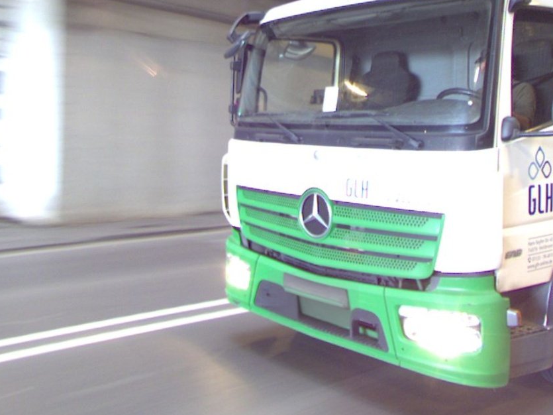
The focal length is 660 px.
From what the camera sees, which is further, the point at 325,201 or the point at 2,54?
the point at 2,54

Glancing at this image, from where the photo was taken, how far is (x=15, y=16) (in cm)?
1007

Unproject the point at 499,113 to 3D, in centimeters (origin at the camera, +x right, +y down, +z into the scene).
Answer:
(118, -49, 356)

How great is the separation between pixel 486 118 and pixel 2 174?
9066 millimetres

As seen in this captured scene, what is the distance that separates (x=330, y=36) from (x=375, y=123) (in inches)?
65.9

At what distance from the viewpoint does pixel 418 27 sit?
546cm

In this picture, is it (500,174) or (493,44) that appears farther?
(493,44)

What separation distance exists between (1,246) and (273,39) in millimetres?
4933

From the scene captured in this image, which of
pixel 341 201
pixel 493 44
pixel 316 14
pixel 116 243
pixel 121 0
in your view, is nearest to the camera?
pixel 341 201

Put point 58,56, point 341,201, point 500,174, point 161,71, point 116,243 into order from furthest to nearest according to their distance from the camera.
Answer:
point 161,71 → point 58,56 → point 116,243 → point 341,201 → point 500,174

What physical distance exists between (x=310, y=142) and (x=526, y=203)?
1.44 meters

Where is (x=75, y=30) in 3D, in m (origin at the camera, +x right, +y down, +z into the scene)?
(-3.08, -2.60, 9.69)

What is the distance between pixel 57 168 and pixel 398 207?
709 centimetres

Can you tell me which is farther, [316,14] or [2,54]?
[2,54]

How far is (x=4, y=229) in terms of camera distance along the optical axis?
30.0 ft

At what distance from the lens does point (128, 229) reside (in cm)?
962

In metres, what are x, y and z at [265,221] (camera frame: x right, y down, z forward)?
(-0.09, 0.09, 4.94)

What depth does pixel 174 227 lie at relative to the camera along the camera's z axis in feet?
32.9

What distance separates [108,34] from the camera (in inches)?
400

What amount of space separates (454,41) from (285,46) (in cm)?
136

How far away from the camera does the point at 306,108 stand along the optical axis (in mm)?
4821

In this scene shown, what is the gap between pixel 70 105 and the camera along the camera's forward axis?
32.2ft

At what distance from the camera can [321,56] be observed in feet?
18.3
